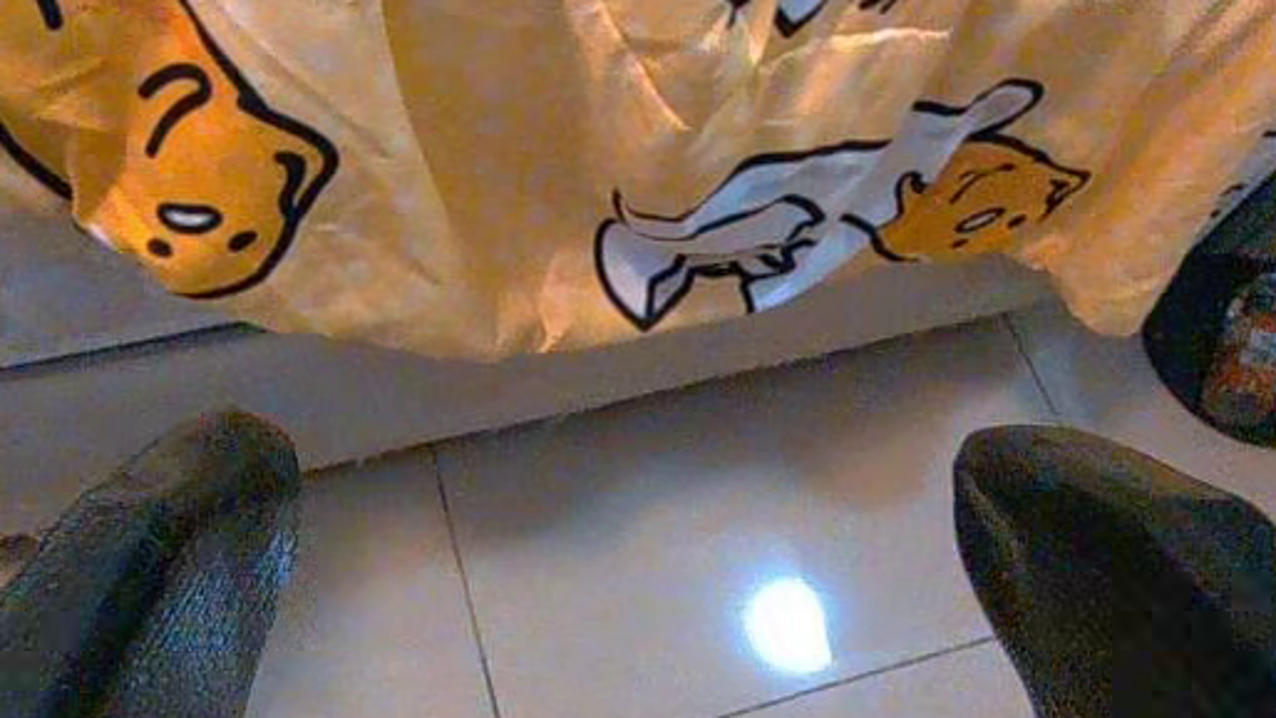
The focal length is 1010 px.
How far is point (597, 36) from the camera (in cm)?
38.4
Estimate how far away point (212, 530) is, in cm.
7.9
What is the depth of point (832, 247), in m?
0.59
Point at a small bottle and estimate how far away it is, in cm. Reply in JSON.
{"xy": [1264, 311], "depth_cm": 87.7}
